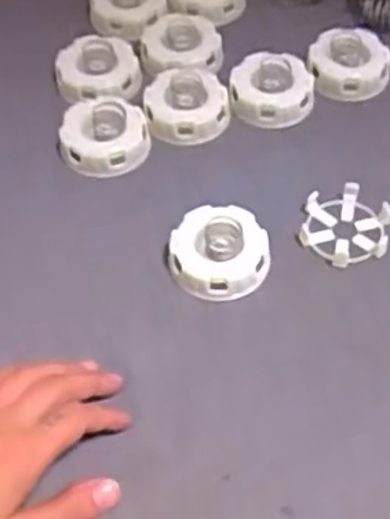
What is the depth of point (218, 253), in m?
0.506
